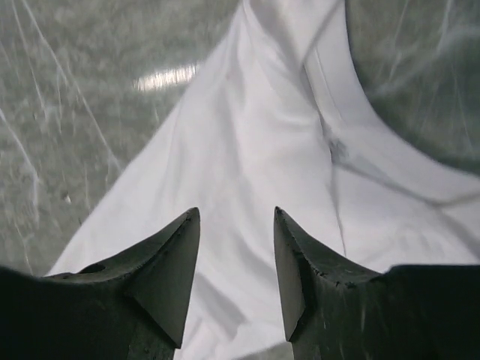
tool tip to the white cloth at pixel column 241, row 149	9.5 centimeters
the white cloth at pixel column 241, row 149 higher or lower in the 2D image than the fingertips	higher
